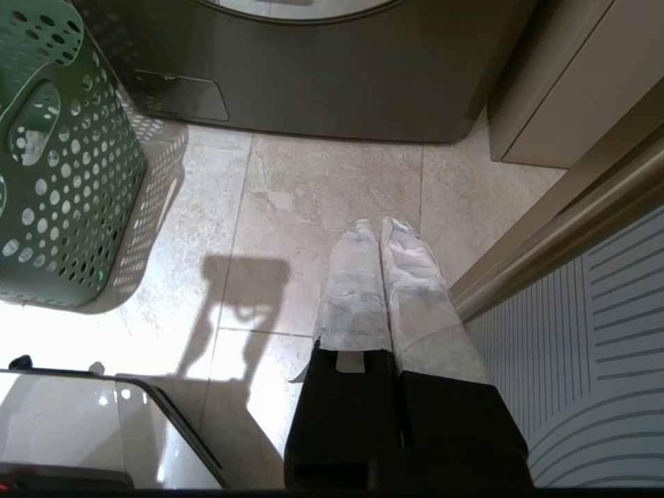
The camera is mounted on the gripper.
Question: Is the surface at (584,352) more in the foreground than the basket at (35,173)? (Y/N)
Answer: Y

Question: Quick one: depth of the surface at (536,243)? [m] No need to be exact. Answer in a sentence.
Answer: The distance between the lens and the surface at (536,243) is 0.24 meters.

Question: How far is the surface at (554,293) from where the picture was taken? [m] No need to be exact. Answer in a sentence.
Answer: The surface at (554,293) is at a depth of 0.35 meters.

Question: Please tell me the depth of the surface at (58,171) as seen from the camera. [m] No need to be exact. Answer in a sentence.
Answer: Looking through the camera, the surface at (58,171) is about 0.54 meters away.

Question: Which of these two is further from the camera: the surface at (158,183), the surface at (555,410)? Answer in a sentence.
Answer: In terms of distance to the camera, between the surface at (158,183) and the surface at (555,410) the larger belongs to the surface at (158,183).

Question: Judging from the image, how far is the basket at (35,173) from the surface at (536,243)? [m] No need to be exact. Answer in a sentence.
Answer: From the basket at (35,173) to the surface at (536,243) it is 0.52 meters.

